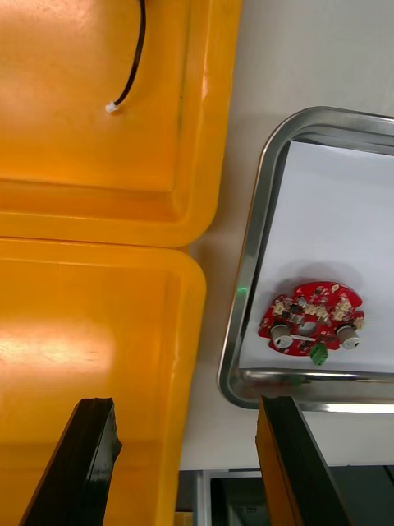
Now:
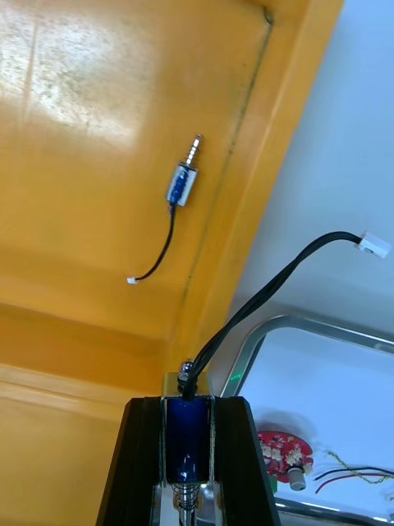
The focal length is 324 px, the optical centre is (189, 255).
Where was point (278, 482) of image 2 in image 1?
[328, 350]
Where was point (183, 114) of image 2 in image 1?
out of view
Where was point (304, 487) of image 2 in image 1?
[358, 343]
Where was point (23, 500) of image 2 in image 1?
[53, 416]
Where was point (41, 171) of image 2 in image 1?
out of view
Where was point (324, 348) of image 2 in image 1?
[359, 168]
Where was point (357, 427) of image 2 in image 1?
out of view
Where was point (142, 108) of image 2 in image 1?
out of view
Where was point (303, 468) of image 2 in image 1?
[354, 325]
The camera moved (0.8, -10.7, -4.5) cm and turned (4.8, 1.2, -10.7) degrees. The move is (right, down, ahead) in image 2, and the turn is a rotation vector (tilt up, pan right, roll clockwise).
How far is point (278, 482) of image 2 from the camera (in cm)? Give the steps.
In image 1: (328, 350)
Lens distortion: too large to triangulate
Estimated depth ≈ 35.3 cm
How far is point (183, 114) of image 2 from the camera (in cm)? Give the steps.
In image 1: out of view, so can't triangulate
Estimated depth ≈ 23.4 cm
